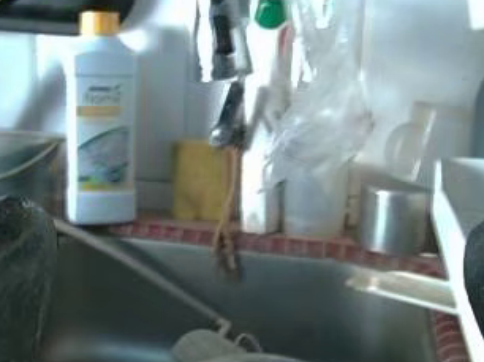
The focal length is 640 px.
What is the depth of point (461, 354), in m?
0.425
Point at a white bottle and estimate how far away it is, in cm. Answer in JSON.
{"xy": [102, 68], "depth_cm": 65.7}
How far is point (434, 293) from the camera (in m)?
0.498
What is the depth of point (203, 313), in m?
0.678
